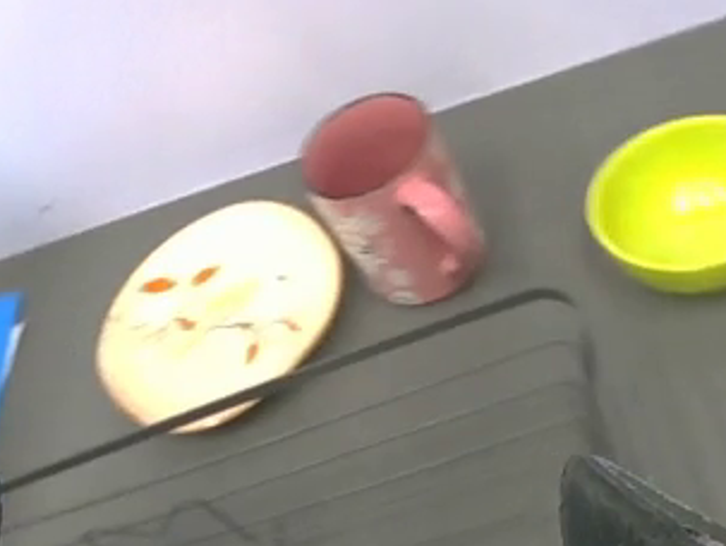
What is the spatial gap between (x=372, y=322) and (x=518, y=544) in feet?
0.65

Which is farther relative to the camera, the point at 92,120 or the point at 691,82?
the point at 92,120

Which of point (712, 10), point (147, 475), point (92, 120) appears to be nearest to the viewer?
point (147, 475)

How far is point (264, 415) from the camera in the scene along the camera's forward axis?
0.64 metres

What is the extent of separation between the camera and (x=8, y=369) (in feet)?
2.55

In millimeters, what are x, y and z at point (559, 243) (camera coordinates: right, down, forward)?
(127, -19, 626)

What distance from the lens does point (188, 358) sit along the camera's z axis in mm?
690

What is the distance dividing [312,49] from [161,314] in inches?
9.17

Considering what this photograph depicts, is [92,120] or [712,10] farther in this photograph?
[92,120]

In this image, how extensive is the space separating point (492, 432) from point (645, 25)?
333mm

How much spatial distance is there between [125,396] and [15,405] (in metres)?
0.13

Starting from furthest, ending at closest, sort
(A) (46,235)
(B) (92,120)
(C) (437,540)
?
(A) (46,235) > (B) (92,120) > (C) (437,540)

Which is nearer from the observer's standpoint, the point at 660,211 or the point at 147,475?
the point at 660,211

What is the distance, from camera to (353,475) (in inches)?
22.79

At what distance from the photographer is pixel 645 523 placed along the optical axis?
0.12 metres

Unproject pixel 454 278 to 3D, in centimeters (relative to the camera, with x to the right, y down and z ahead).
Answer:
(5.8, 0.5, 61.7)

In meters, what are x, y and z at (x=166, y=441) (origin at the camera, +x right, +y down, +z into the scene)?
(-0.141, 0.121, 0.658)

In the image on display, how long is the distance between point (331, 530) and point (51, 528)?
226 millimetres

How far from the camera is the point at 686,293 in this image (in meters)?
0.56

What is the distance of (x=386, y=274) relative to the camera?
0.61 meters

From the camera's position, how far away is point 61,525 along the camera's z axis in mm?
648

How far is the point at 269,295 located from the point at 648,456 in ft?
0.99

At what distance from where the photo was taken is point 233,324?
0.69m
